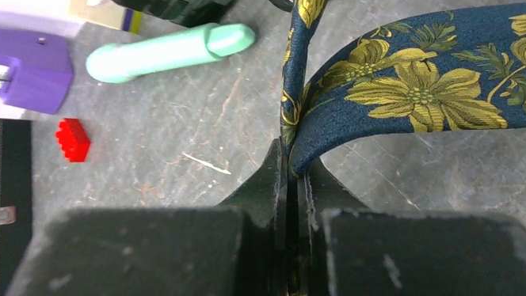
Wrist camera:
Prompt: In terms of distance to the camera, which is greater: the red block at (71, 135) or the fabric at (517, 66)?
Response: The red block, I'd say.

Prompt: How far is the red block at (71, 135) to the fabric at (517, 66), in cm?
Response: They're about 50.8 centimeters apart.

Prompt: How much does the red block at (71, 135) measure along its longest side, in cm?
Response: I'd say 6.8 centimeters.

